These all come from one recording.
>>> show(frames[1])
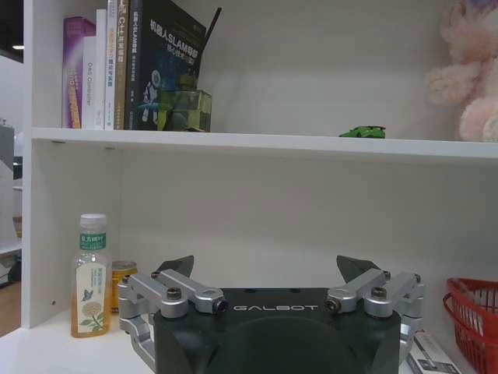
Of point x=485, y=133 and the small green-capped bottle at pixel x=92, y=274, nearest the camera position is point x=485, y=133.
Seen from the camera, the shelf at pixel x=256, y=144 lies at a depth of 41.7 centimeters.
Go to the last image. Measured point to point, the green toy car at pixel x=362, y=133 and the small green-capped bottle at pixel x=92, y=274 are 47.5 centimeters apart.
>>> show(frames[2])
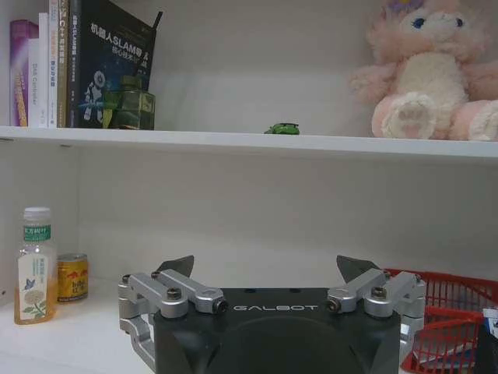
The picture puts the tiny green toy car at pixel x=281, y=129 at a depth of 44.9 centimeters.
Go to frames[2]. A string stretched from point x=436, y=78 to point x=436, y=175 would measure 20.8 centimeters.
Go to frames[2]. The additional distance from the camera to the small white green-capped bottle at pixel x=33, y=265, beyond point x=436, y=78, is 7.4 centimeters.
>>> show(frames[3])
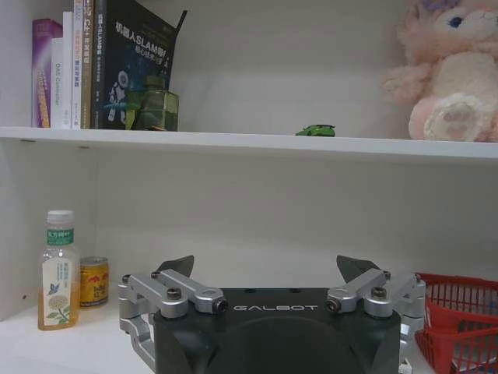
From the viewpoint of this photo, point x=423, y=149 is 37.3 centimeters away.
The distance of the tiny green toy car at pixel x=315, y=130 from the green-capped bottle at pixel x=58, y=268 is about 48.0 centimeters.
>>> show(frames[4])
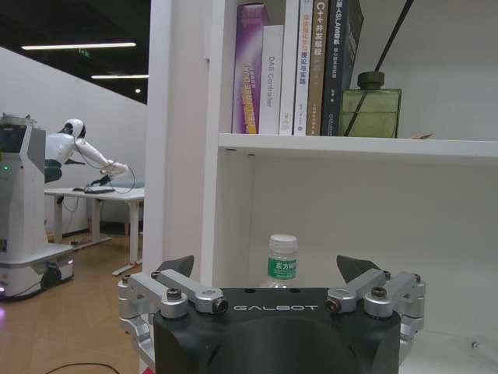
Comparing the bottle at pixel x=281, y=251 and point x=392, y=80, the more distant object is point x=392, y=80.
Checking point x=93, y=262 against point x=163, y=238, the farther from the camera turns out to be point x=93, y=262.
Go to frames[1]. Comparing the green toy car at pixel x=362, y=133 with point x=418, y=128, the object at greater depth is point x=418, y=128.
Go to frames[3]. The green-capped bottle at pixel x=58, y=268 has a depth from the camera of 51.6 centimeters.
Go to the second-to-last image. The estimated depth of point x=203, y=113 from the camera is 68.4 centimeters.
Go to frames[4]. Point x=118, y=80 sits 558.8 centimeters from the camera.
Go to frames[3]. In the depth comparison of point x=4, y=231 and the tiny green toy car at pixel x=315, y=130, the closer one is the tiny green toy car at pixel x=315, y=130.
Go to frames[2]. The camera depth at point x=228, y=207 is 68.1 centimeters.
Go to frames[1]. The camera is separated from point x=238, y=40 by 65.6 centimeters.
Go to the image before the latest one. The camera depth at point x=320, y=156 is 49.7 centimeters.
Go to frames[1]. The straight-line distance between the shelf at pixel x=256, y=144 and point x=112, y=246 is 49.2 centimeters.
